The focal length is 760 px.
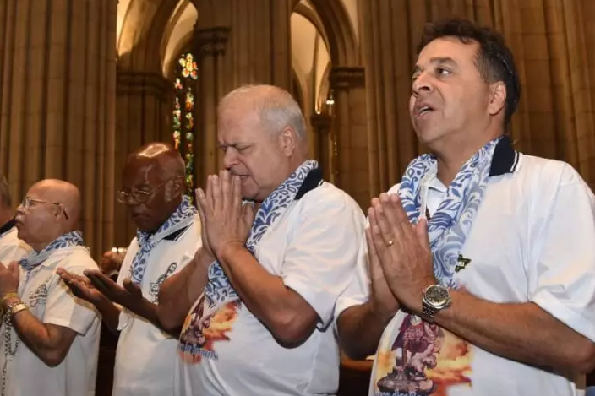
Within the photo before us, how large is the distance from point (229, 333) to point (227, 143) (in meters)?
0.48

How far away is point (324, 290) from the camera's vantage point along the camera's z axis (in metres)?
1.71

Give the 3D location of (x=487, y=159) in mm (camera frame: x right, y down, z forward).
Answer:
(366, -77, 1497)

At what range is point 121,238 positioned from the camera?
1381cm

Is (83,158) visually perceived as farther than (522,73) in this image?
No

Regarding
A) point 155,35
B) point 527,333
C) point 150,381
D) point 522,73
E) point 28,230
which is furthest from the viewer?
point 155,35

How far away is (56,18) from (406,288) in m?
8.55

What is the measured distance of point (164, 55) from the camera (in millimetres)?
18266

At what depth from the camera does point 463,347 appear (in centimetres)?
140

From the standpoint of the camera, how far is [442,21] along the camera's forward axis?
160 centimetres

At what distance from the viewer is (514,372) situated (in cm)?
139

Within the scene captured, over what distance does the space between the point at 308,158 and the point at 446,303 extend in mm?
828

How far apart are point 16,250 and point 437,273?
88.6 inches

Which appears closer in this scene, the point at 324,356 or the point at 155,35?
the point at 324,356

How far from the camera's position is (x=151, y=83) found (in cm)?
1666

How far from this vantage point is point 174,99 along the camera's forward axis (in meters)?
18.8

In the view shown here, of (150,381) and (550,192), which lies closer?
(550,192)

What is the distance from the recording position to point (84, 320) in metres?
2.68

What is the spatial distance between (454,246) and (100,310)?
1434mm

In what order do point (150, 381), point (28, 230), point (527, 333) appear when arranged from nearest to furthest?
point (527, 333) < point (150, 381) < point (28, 230)

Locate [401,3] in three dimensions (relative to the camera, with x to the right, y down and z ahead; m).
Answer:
(1.17, -2.20, 8.53)

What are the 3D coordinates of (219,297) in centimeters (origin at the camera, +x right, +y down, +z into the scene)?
(-19, 24, 184)

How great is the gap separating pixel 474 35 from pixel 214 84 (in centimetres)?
1185
